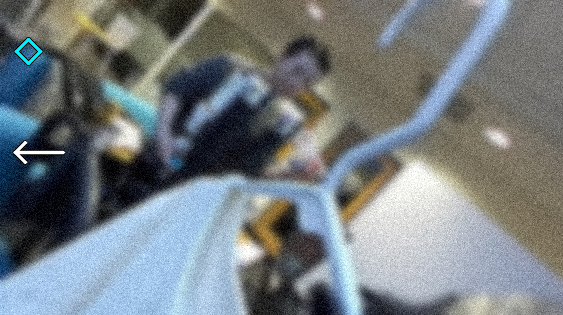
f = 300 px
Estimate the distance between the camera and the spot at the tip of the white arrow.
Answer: 0.847 m
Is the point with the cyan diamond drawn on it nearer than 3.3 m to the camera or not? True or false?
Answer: true
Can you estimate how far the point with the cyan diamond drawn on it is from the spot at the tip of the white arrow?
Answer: 0.927 m
